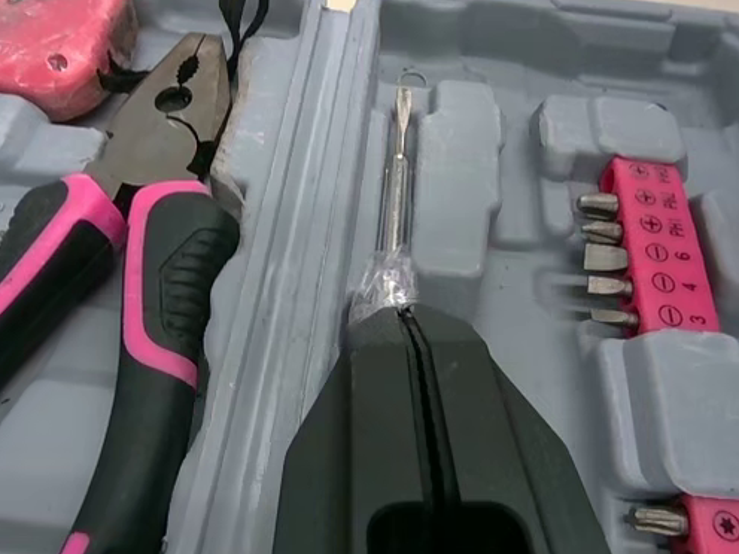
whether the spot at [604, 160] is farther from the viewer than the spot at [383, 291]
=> yes
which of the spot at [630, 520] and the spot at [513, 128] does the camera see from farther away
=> spot at [513, 128]
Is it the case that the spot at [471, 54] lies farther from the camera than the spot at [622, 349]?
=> yes
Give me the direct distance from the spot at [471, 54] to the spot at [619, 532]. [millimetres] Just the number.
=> 132
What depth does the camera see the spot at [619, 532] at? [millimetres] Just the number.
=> 101
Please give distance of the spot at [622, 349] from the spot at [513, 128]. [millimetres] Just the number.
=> 71
